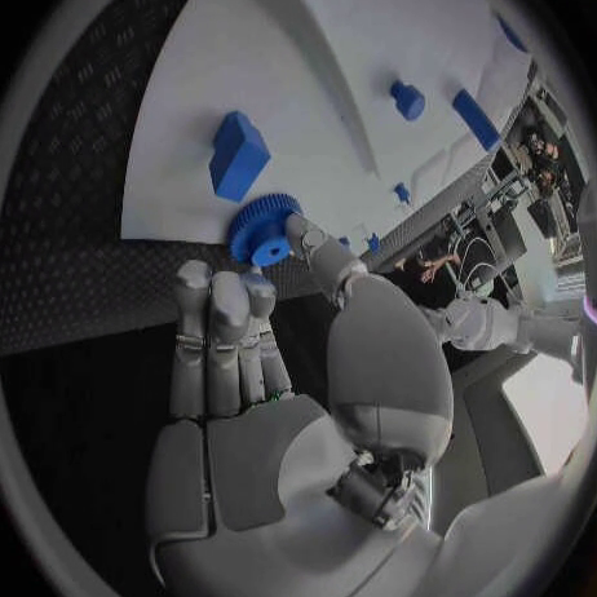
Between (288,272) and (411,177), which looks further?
(288,272)

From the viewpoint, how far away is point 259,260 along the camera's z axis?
4.86 inches

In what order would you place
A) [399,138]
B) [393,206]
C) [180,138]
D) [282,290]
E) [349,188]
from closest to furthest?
[180,138] → [399,138] → [349,188] → [393,206] → [282,290]

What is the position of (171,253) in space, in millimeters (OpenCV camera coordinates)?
(-93, -26, 106)

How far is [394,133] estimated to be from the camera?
9.5cm

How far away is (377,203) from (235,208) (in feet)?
0.554

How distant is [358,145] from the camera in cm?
9.7

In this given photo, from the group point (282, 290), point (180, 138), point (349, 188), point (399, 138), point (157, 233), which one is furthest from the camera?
point (282, 290)

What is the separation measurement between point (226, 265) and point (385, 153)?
0.162 m

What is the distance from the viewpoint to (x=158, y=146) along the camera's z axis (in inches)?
1.82

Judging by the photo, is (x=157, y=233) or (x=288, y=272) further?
(x=288, y=272)

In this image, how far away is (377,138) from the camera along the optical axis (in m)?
0.096

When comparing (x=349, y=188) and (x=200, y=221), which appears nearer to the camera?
(x=200, y=221)

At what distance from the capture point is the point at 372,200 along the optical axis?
178 millimetres

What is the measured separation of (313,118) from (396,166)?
110mm

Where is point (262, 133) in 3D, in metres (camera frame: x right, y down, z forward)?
(-0.017, -0.063, 0.068)

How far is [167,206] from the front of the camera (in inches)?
2.82

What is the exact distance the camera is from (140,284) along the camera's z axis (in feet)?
0.344

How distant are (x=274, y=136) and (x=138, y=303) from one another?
0.157 meters

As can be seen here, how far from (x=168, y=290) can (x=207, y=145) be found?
11.9cm

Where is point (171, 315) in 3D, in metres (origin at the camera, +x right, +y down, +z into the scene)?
(-0.149, 0.017, 0.171)

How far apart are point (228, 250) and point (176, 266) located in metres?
0.045

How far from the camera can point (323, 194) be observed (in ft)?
0.433
